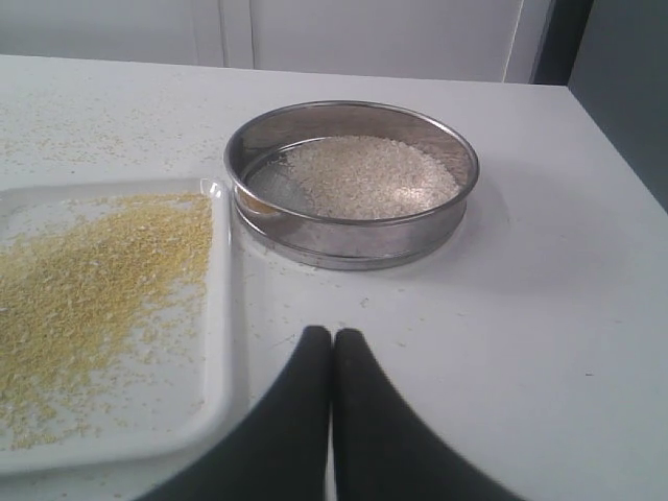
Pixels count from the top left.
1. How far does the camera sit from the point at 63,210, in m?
About 0.428 m.
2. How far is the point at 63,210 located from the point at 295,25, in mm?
I get 567 mm.
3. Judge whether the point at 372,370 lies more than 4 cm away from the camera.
Yes
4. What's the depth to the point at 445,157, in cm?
47.5 cm.
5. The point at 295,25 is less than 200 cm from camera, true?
Yes
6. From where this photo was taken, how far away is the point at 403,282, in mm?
About 374 mm.
